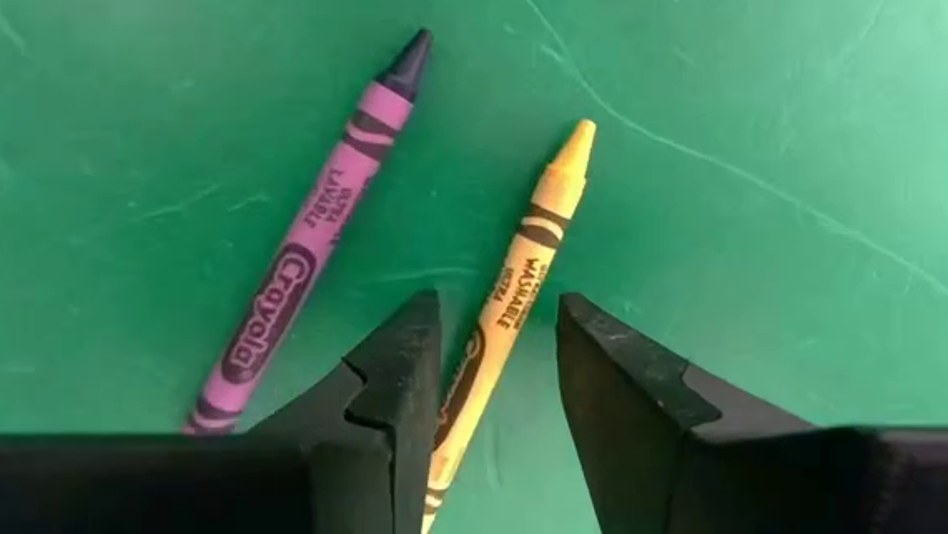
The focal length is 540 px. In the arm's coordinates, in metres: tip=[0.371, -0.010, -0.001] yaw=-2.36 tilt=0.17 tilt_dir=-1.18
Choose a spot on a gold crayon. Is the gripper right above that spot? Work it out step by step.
Gold crayon: pixel (509, 295)
Going straight down, the gripper lands at: (510, 322)
Error right in the image ≈ -0.001 m
Error up in the image ≈ 0.006 m
Image right, in the arm's axes = (cos(yaw), sin(yaw)) = (cos(-2.36), sin(-2.36)) = (-0.710, -0.704)
Image up, in the arm's axes = (-sin(yaw), cos(yaw)) = (0.704, -0.710)
Move = error right × image right + error up × image up = -0.001 × (-0.710, -0.704) + 0.006 × (0.704, -0.710) = (0.005, -0.004) m
Goal = tip + move = (0.371, -0.010) + (0.005, -0.004) = (0.376, -0.014) m
Length of the move = √(0.005² + (-0.004)²) = 0.006 m
Lined up (within 0.02 m)? 0.006 < 0.02, so yes
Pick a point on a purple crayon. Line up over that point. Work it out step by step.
Purple crayon: pixel (310, 260)
Going straight down, the gripper lands at: (510, 322)
Error right in the image ≈ -0.038 m
Error up in the image ≈ 0.015 m
Image right, in the arm's axes = (cos(yaw), sin(yaw)) = (cos(-2.36), sin(-2.36)) = (-0.710, -0.704)
Image up, in the arm's axes = (-sin(yaw), cos(yaw)) = (0.704, -0.710)
Move = error right × image right + error up × image up = -0.038 × (-0.710, -0.704) + 0.015 × (0.704, -0.710) = (0.038, 0.016) m
Goal = tip + move = (0.371, -0.010) + (0.038, 0.016) = (0.409, 0.006) m
Length of the move = √(0.038² + 0.016²) = 0.041 m
Lined up to begin with (within 0.02 m)? 0.041 ≥ 0.02, so no
